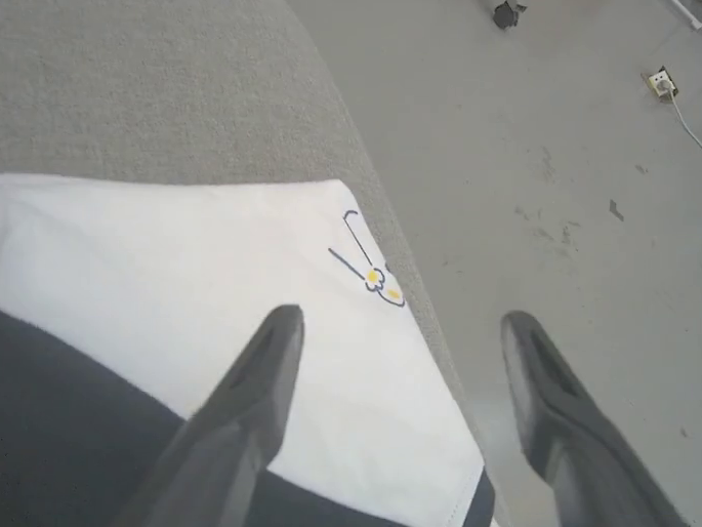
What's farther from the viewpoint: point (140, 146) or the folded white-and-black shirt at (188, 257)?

Point (140, 146)

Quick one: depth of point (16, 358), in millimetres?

165 millimetres

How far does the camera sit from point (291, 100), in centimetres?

30.8 centimetres

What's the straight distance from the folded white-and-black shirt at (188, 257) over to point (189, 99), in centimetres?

10.5 centimetres

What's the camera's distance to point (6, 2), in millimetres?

232 millimetres

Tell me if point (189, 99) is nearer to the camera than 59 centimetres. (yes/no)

Yes

